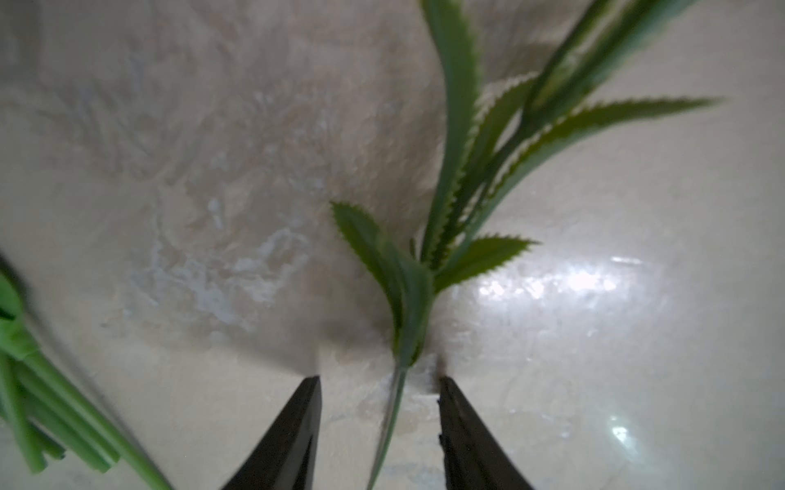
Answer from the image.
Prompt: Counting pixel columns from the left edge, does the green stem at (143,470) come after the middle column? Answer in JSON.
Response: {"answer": "no"}

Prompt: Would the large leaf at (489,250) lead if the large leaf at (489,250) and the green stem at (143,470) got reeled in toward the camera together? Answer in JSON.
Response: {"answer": "yes"}

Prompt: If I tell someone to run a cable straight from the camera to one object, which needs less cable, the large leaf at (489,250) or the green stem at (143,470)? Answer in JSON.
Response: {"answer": "the large leaf"}

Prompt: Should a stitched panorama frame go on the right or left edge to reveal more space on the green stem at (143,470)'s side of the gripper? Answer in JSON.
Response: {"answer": "left"}

